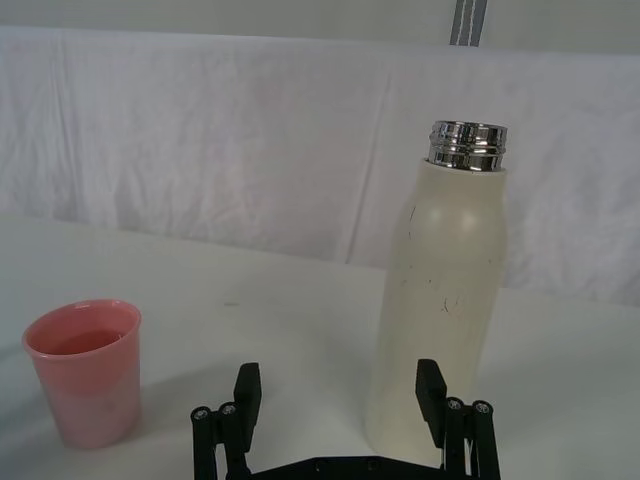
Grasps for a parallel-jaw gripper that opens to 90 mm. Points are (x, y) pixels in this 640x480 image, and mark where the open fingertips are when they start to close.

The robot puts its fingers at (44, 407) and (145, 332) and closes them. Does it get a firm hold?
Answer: Yes

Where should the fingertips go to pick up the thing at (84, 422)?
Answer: [[10, 384], [160, 342]]

